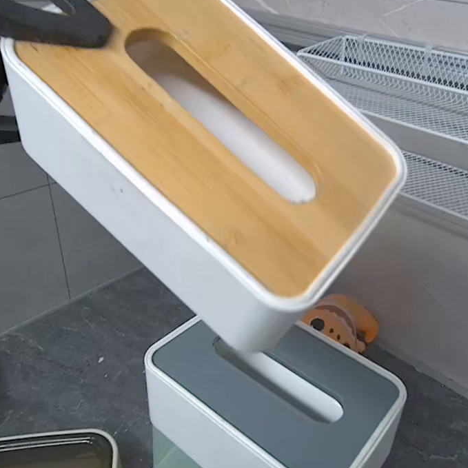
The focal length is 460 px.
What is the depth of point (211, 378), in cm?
34.7
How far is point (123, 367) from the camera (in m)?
0.681
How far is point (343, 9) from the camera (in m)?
0.651
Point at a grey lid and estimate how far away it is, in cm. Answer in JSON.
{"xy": [315, 446], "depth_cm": 30.7}
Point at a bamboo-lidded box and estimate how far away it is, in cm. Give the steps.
Location: (200, 141)
Endpoints: (103, 47), (339, 270)
Span in the image = sqrt((339 - 103)^2 + (270 - 47)^2) = 325 px
Physical span: about 14.0 cm
Distance from the camera = focal length * physical span / span in the image = 460 * 14.0 / 325 = 19.8 cm
